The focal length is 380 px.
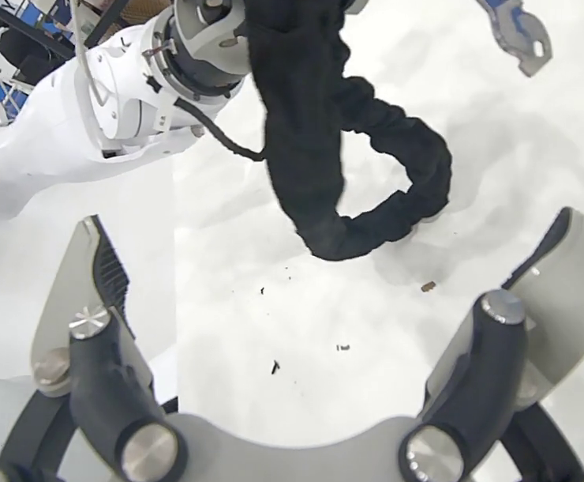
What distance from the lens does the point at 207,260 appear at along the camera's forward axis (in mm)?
456

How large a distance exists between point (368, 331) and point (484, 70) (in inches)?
8.97

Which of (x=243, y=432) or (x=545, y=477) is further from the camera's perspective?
(x=243, y=432)

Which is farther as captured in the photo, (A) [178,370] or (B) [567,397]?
(A) [178,370]

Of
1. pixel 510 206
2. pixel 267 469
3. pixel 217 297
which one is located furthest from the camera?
pixel 217 297

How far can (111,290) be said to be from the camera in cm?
10.4

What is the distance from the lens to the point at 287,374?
325mm

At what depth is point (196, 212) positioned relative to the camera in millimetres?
507

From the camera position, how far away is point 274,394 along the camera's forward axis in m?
0.329

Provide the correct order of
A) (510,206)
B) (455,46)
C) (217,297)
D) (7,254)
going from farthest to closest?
(7,254)
(217,297)
(455,46)
(510,206)

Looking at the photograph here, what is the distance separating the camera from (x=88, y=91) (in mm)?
284

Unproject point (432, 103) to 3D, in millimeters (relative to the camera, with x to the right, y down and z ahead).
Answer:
(120, -118, 306)

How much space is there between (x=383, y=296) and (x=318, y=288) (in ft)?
0.215

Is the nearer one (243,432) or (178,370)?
(243,432)

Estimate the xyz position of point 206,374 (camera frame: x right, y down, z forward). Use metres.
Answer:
(-0.088, 0.133, 0.393)

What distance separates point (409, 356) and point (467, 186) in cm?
12.7

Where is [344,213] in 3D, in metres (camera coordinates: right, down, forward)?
(0.045, -0.025, 0.335)

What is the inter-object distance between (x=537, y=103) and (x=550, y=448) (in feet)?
0.814

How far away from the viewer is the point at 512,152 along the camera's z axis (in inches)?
9.76

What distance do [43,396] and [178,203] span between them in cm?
48.1

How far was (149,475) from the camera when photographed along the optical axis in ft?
0.188

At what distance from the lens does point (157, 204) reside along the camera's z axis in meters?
2.096

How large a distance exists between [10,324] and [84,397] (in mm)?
3735
